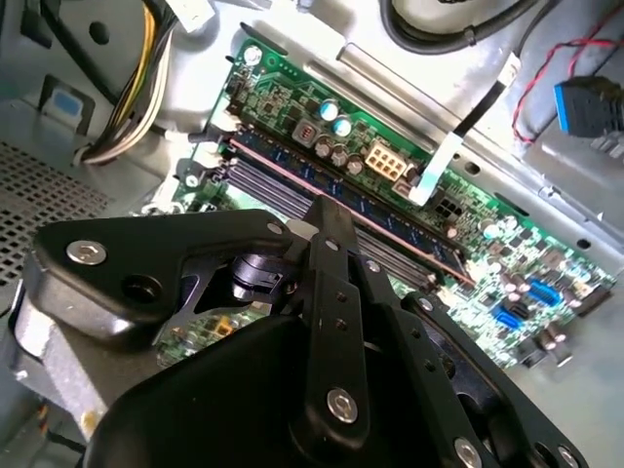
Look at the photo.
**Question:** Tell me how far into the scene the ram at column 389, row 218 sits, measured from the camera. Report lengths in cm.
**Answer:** about 19.3 cm

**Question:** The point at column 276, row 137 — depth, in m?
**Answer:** about 0.192 m

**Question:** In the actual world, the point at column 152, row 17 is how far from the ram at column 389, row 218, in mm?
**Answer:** about 144 mm

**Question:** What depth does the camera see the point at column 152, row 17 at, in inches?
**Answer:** about 6.7 in

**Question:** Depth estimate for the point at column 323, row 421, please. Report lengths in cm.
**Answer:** about 5.8 cm

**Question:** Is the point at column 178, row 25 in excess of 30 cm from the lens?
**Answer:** no

